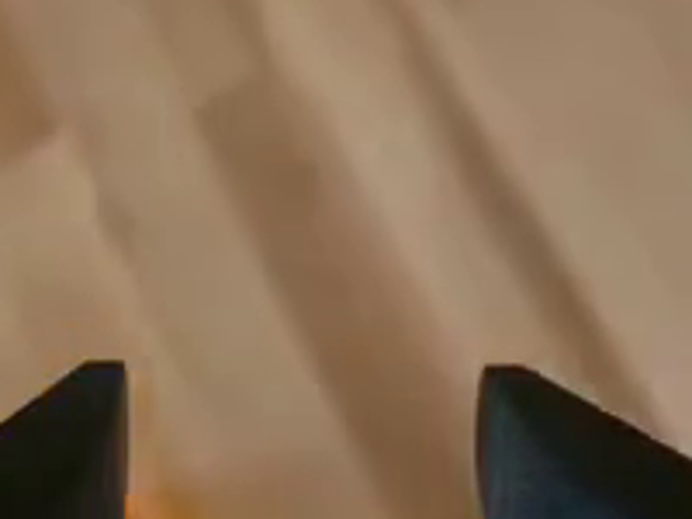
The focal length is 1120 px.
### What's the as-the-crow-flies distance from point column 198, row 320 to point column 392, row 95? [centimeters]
10.4 cm.

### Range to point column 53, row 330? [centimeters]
39.9 cm.

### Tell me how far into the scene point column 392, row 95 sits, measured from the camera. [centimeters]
40.0 cm.

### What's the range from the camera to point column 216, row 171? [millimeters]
403 mm.

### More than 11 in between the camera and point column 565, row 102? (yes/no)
Yes.

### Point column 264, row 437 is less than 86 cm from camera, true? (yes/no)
Yes.

